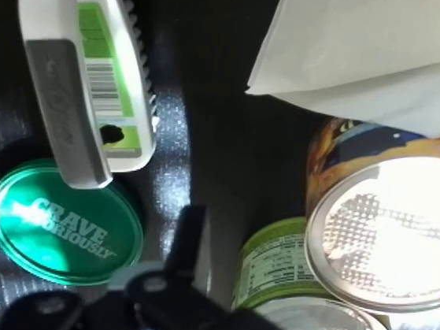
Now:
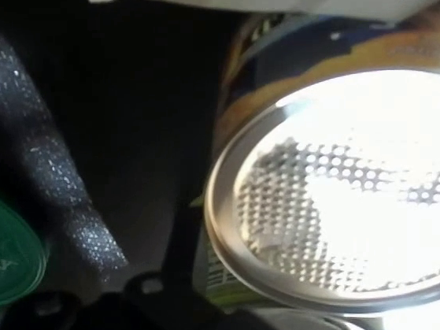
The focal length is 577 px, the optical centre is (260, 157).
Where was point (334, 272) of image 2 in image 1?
[375, 281]
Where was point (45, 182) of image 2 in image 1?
[163, 198]
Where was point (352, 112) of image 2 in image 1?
[412, 190]
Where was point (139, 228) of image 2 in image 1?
[215, 244]
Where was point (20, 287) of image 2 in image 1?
[110, 274]
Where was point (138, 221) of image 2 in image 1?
[216, 239]
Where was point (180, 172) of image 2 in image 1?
[260, 210]
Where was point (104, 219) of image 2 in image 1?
hidden
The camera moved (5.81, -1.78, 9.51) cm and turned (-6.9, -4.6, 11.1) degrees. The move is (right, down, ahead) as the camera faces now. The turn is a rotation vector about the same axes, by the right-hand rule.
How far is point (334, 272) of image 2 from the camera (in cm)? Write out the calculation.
In image 1: (375, 281)
Lens distortion: small
Corrected for the turn = (375, 281) rotated by (6.9, 4.6, -11.1) degrees = (437, 183)
Shift in x = 437 - 334 = 103 px
Pixels from centre = 437 - 260 = 177 px
Depth = (focal length * move right - pixels from centre * move ahead) / shift = (577 * 5.81 - 177 * 9.51) / 103 = (3352.37 - 1683.27) / 103 = 1669.1 / 103 = 16.2 cm
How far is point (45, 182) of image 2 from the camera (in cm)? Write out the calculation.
In image 1: (163, 198)
Lens distortion: small
Corrected for the turn = (163, 198) rotated by (6.9, 4.6, -11.1) degrees = (213, 142)
Shift in x = 213 - 45 = 168 px
Pixels from centre = 213 - 260 = -47 px
Depth = (focal length * move right - pixels from centre * move ahead) / shift = (577 * 5.81 - (-47) * 9.51) / 168 = (3352.37 - (-446.97)) / 168 = 3799.34 / 168 = 22.6 cm
